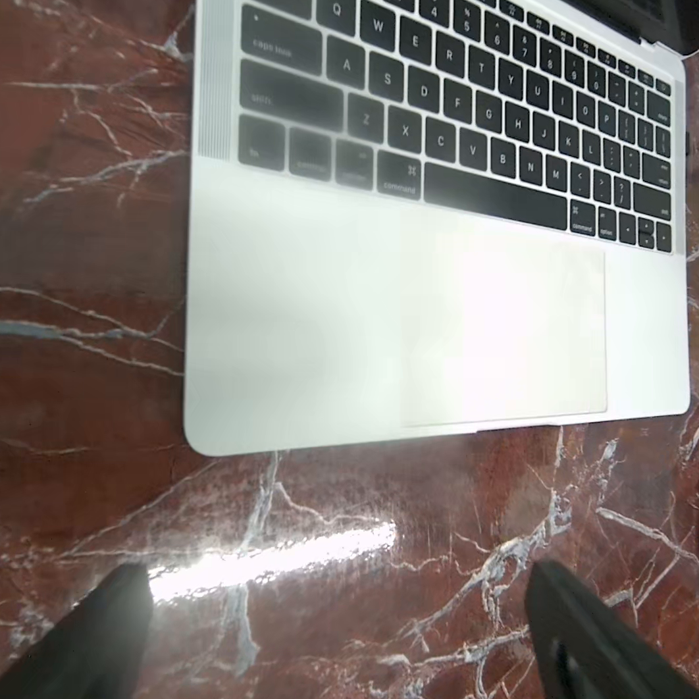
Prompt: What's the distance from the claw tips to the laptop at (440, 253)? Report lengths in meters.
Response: 0.134

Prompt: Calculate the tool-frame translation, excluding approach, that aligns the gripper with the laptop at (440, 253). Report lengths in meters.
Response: right by 0.045, then up by 0.029

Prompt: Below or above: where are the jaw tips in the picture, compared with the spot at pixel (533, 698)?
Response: above

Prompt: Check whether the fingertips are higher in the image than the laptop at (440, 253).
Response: no

